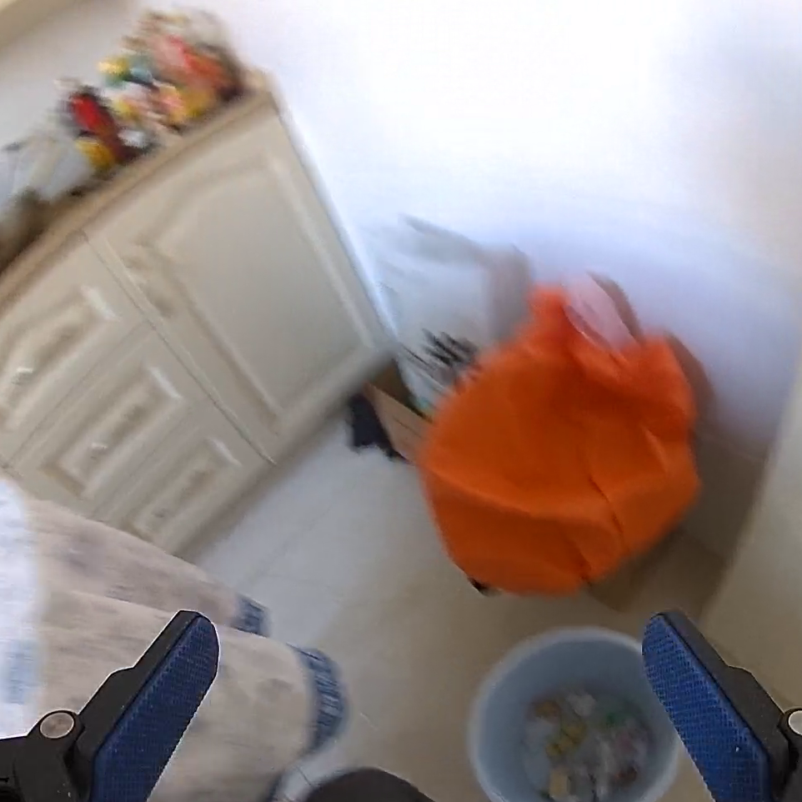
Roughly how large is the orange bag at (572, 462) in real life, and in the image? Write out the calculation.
True span ~ 28.6 cm
Edges: (469, 375), (659, 536)
Apparent span = sqrt((659 - 469)**2 + (536 - 375)**2) = 249 px
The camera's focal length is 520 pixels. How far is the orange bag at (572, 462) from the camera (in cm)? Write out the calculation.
Depth = focal length * true span / apparent span = 520 * 28.6 / 249 = 59.7 cm
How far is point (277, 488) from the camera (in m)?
1.193
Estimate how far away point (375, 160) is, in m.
0.691
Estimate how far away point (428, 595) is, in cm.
92.7
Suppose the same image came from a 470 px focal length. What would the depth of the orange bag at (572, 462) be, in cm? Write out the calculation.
Depth = focal length * true span / apparent span = 470 * 28.6 / 249 = 54.0 cm
